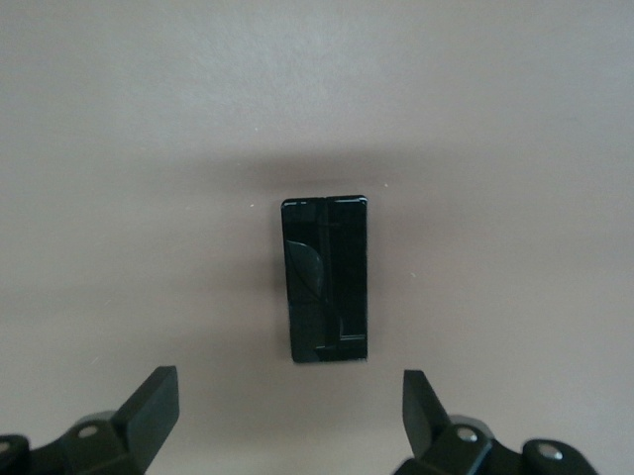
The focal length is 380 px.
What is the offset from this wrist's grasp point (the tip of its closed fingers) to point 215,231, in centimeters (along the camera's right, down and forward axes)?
(-7.7, -6.7, 16.1)

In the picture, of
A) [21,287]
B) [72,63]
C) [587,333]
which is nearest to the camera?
[72,63]

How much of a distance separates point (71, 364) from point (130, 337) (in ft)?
0.209

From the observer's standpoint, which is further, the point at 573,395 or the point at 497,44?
the point at 573,395

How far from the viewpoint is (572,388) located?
40.1 cm

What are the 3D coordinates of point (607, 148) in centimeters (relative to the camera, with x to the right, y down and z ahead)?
(24.6, -7.7, 32.3)

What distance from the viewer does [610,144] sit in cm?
32.3

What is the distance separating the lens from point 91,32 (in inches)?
10.74

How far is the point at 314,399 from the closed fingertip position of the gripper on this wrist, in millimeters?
244

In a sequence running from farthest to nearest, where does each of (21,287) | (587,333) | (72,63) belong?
(587,333), (21,287), (72,63)

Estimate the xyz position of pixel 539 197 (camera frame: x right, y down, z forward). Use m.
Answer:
(0.192, -0.036, 0.333)

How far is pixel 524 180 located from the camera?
0.327 metres

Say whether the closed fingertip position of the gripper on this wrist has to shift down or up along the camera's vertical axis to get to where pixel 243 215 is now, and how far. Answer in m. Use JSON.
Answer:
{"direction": "up", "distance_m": 0.080}

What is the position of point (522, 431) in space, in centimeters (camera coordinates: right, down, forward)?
(22.2, 21.1, 41.5)

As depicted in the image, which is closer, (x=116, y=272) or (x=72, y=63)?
(x=72, y=63)

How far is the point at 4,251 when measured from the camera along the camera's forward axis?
31.8 centimetres

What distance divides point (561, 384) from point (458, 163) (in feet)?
0.880

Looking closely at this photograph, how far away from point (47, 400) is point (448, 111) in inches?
17.76

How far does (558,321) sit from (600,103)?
0.664 ft

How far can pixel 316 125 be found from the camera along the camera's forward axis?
0.303 meters

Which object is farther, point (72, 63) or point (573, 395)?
point (573, 395)

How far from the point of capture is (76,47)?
0.275 m

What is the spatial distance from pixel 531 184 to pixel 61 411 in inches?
19.17

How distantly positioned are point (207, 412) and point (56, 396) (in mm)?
143

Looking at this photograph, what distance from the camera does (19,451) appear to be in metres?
0.098

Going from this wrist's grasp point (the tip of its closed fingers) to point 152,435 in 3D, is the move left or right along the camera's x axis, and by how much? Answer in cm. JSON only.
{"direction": "left", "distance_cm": 4.5}

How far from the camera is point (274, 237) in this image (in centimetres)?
33.0
